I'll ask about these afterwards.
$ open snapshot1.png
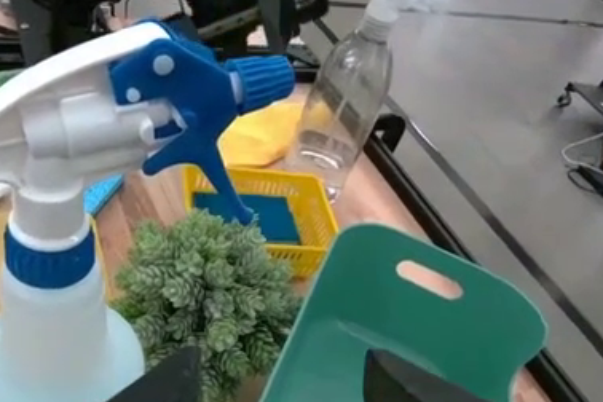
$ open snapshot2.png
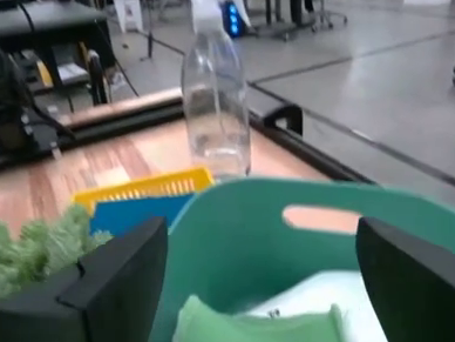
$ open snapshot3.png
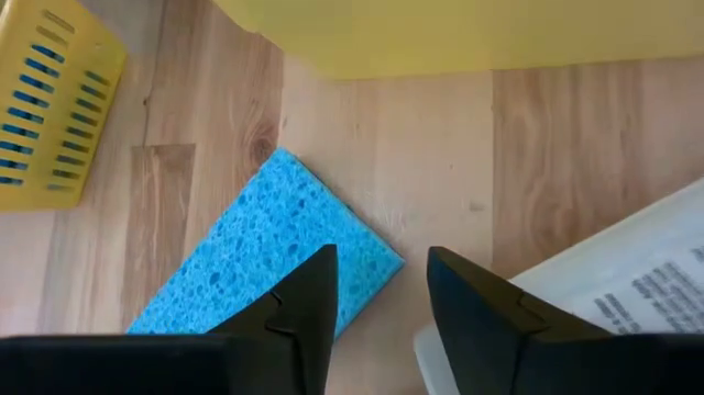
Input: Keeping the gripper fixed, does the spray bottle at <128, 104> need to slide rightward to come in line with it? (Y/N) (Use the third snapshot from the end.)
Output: Y
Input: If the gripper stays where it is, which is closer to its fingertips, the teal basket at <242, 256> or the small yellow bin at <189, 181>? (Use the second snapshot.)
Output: The teal basket
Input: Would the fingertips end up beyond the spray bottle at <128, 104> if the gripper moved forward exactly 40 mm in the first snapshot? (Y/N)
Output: N
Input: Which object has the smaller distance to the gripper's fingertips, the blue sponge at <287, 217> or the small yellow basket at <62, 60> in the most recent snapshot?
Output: The blue sponge
